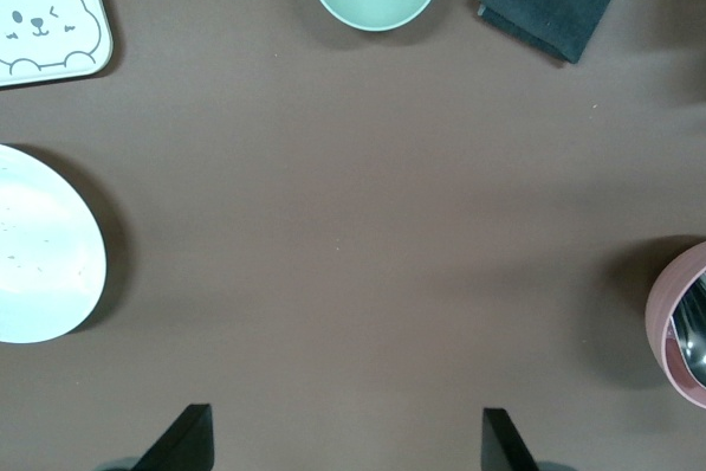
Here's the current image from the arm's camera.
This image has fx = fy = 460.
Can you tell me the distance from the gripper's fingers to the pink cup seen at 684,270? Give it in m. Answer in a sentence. Distance from the claw tips to the pink cup seen at 684,270 is estimated at 0.442 m.
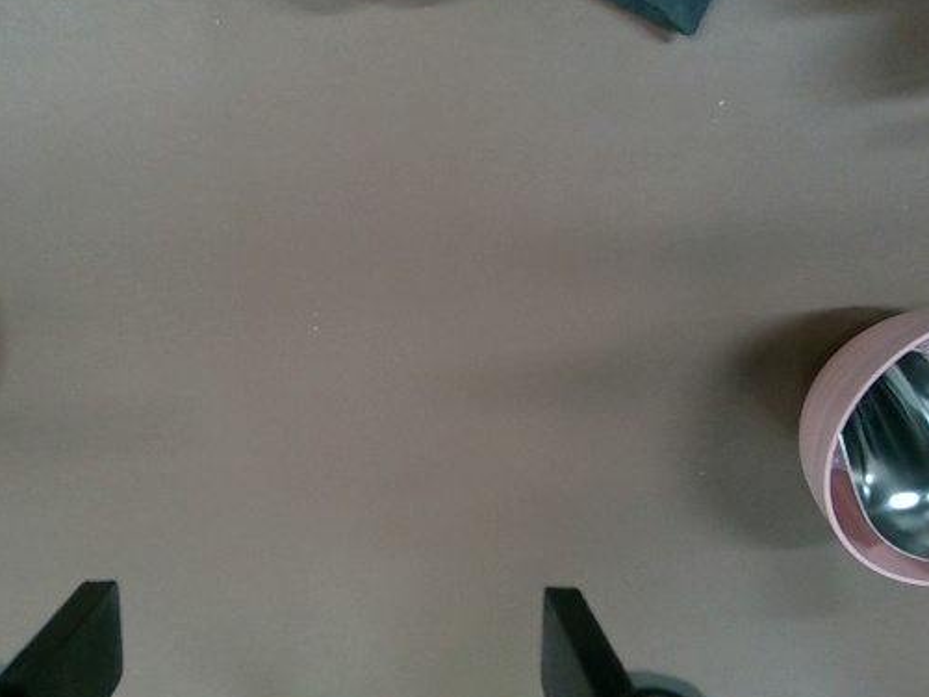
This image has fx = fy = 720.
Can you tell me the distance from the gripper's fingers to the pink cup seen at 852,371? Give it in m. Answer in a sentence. Distance from the claw tips to the pink cup seen at 852,371 is estimated at 0.437 m.
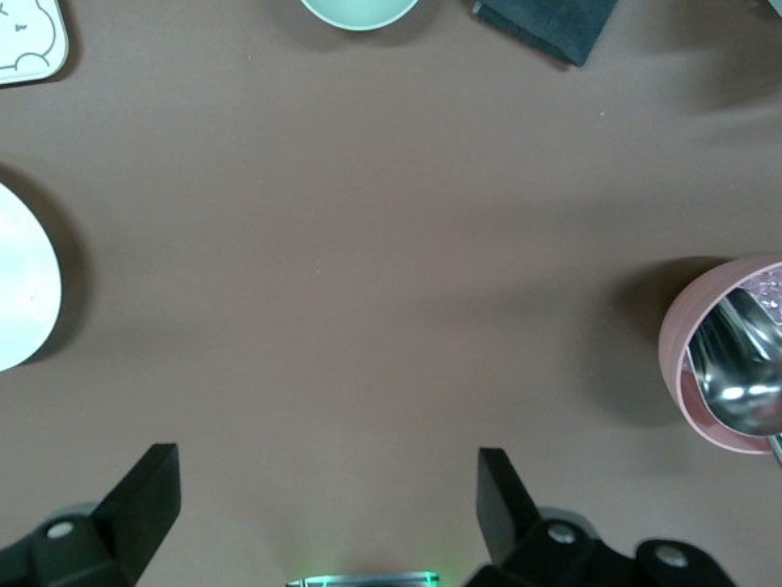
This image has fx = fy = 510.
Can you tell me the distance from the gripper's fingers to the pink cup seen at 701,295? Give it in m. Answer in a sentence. Distance from the claw tips to the pink cup seen at 701,295 is estimated at 0.442 m.
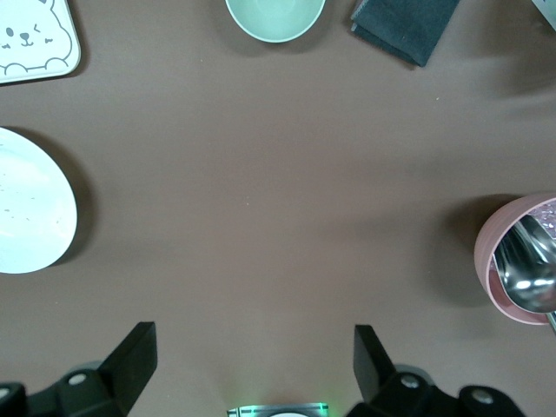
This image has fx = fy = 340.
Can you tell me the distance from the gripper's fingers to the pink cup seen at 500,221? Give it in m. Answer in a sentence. Distance from the claw tips to the pink cup seen at 500,221 is estimated at 0.438 m.
